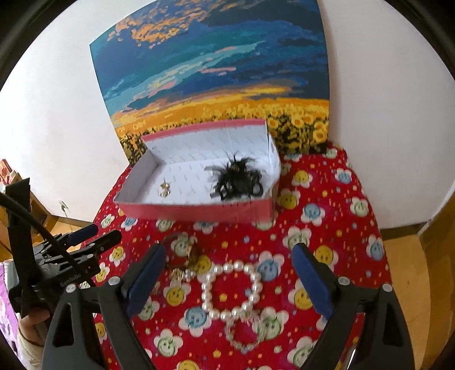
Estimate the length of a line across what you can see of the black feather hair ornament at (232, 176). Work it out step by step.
True size ≈ 7.0 cm
Edge pixels: (216, 179), (260, 173)
Size in the image = √((260 − 216)² + (179 − 173)²) = 44 px
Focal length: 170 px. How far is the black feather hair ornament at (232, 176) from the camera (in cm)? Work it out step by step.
Distance from the camera = focal length × true size / size in the image = 170 × 7.0 / 44 = 27.0 cm
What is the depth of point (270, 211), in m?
0.23
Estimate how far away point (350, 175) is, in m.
0.27
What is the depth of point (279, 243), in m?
0.22
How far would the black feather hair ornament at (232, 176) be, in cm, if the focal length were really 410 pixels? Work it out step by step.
Distance from the camera = focal length × true size / size in the image = 410 × 7.0 / 44 = 65.2 cm
